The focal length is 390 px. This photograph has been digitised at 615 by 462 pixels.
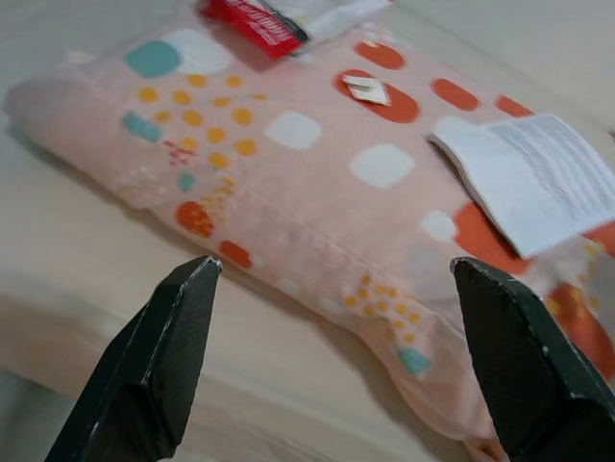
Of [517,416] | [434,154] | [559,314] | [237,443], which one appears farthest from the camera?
[237,443]

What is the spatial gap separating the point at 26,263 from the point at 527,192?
0.42 metres

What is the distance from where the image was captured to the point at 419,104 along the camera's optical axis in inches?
13.40

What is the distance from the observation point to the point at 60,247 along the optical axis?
1.133ft

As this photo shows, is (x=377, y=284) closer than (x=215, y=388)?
Yes

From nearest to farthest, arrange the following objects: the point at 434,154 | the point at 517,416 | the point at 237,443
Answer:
the point at 517,416, the point at 434,154, the point at 237,443

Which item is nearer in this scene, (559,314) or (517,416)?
(517,416)

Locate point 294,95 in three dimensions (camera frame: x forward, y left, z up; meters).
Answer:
(0.321, 0.012, 0.108)

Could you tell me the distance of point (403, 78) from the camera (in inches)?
14.16

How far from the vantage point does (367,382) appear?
337 millimetres

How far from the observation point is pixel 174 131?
31.2cm

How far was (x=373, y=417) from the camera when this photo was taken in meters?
0.33

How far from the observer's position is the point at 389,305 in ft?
0.89

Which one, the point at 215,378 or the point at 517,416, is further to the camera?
the point at 215,378

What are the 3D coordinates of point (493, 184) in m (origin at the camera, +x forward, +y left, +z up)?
(0.298, -0.143, 0.032)

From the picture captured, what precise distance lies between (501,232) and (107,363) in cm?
27.3

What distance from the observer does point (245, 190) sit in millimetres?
296

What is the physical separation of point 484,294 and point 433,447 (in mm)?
292

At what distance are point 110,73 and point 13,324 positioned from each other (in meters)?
0.23

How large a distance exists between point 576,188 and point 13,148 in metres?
0.53

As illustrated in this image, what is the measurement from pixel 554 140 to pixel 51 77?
0.46 m

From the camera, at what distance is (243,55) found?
13.27 inches

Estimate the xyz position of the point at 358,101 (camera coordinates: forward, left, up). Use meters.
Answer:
(0.326, -0.042, 0.105)
